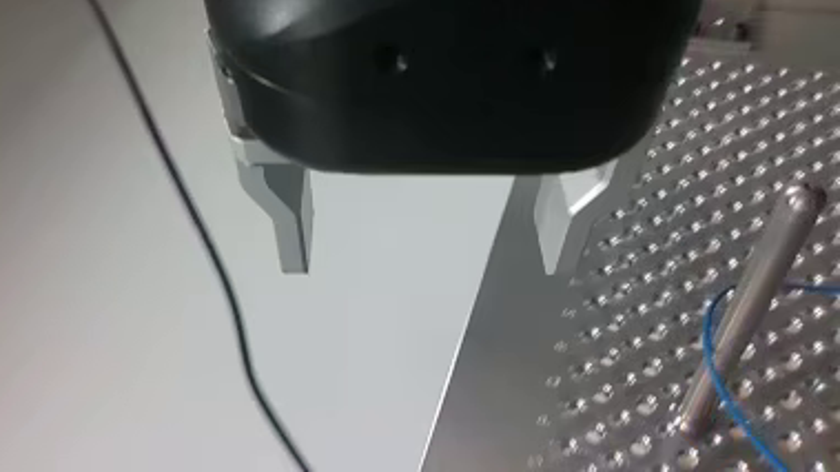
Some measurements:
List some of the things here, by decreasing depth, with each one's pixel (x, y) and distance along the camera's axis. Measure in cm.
1. perforated metal plate: [730, 136], 41.2 cm
2. metal rod: [798, 209], 19.3 cm

